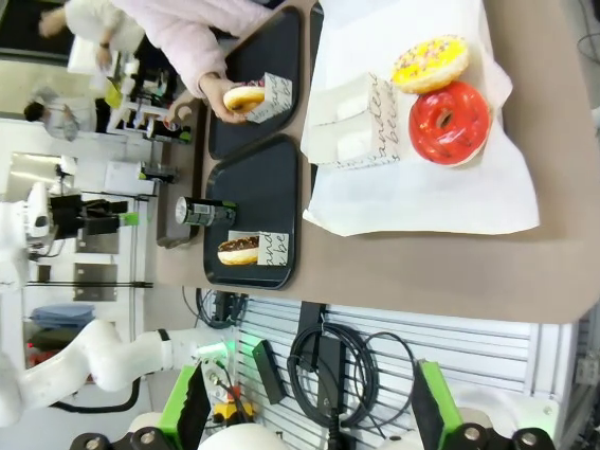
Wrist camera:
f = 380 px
object width the black can seen at [196, 212] ... 5.3 centimeters.
the red donut depth from viewpoint ... 35.7 centimeters.
dist the black can seen at [196, 212] to the red donut seen at [450, 119] ... 48.7 centimeters.
